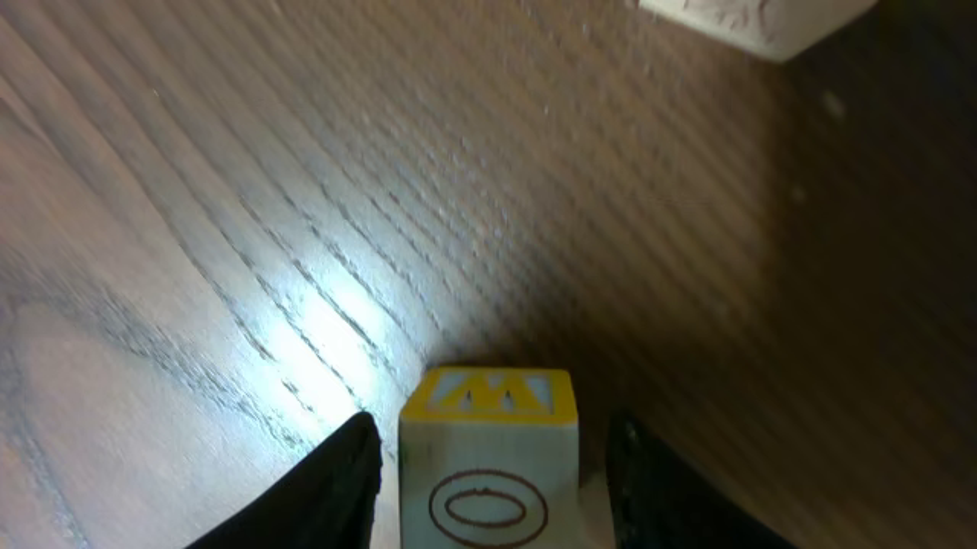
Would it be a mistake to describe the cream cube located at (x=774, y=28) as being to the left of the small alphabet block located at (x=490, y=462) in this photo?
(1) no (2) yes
(2)
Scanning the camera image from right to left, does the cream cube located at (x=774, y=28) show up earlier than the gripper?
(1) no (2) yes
(2)
